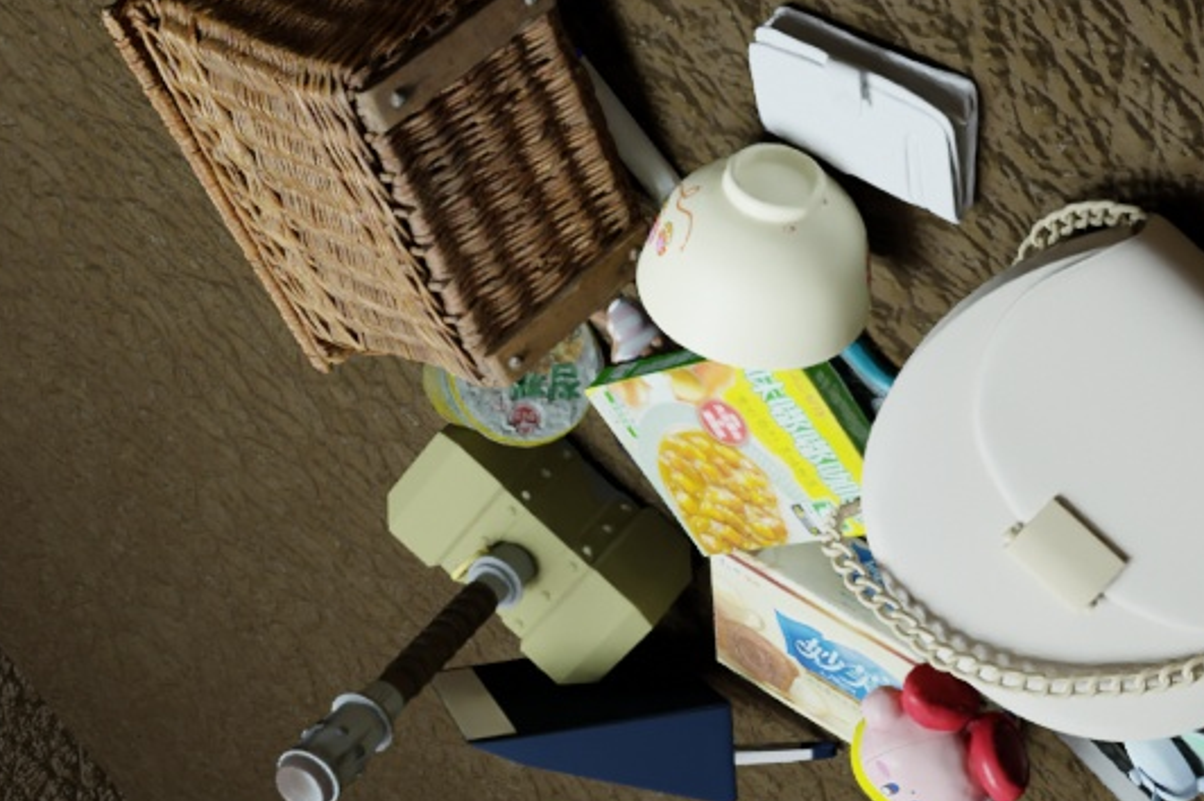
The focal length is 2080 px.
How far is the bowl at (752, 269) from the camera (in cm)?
101.3
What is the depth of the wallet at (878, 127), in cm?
97.2
